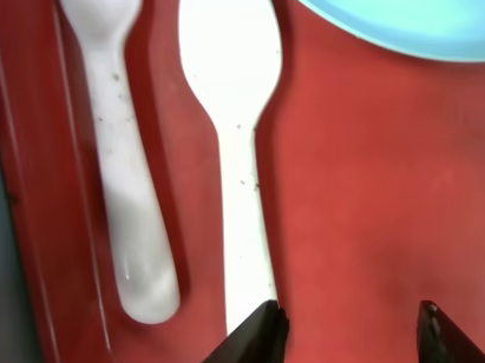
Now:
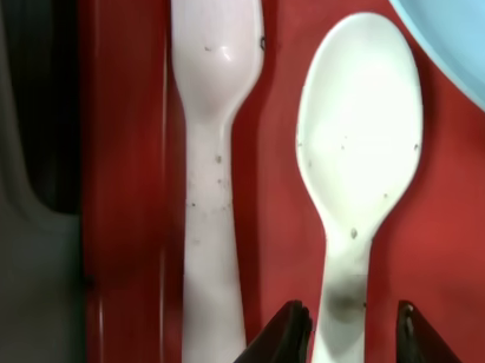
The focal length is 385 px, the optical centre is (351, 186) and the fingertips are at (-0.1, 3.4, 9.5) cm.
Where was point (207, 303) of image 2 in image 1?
[128, 208]
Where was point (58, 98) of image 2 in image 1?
out of view
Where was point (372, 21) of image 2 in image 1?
out of view
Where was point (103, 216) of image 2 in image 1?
[19, 138]
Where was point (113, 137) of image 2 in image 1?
[15, 66]
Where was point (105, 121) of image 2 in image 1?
[4, 52]
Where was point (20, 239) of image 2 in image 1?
out of view
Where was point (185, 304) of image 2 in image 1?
[109, 211]
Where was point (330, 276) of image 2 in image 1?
[225, 163]
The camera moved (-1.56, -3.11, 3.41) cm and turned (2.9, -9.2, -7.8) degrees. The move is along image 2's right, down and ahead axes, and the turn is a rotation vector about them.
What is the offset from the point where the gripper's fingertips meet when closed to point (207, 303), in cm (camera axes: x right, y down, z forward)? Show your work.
Same point in image 1: (128, 208)
Lens distortion: small
Corrected for the turn = (128, 208) rotated by (-2.9, 9.2, 7.8) degrees = (202, 201)
Disparity in y = 201 - 303 = -102 px
Pixels from centre = 201 - 186 = 15 px
Depth = (focal length * move down - pixels from centre * move ahead) / disparity = (385 * (-3.11) - 15 * 3.41) / (-102) = (-1197.35 - 51.15) / (-102) = -1248.5 / (-102) = 12.2 cm
Right of the camera = (x - centre x) * depth / focal length = (207 - 351) * 12.2 / 385 = -4.6 cm
Down from the camera = (y - centre y) * depth / focal length = (303 - 186) * 12.2 / 385 = 3.7 cm
Offset = (right, down, depth) - fingertips = (-4.6, 3.7, 12.2) - (-0.1, 3.4, 9.5) = (-4.5, 0.3, 2.7) cm
Between the fingers? no
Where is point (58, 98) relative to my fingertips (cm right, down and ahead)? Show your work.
Same point in image 1: out of view, so can't triangulate
Depth ~ 9.6 cm
Right of the camera = (x - centre x) * depth / focal length = (58 - 351) * 9.6 / 385 = -7.3 cm
Down from the camera = (y - centre y) * depth / focal length = (98 - 186) * 9.6 / 385 = -2.2 cm
Offset = (right, down, depth) - fingertips = (-7.3, -2.2, 9.6) - (-0.1, 3.4, 9.5) = (-7.2, -5.6, 0.1) cm
Between the fingers? no
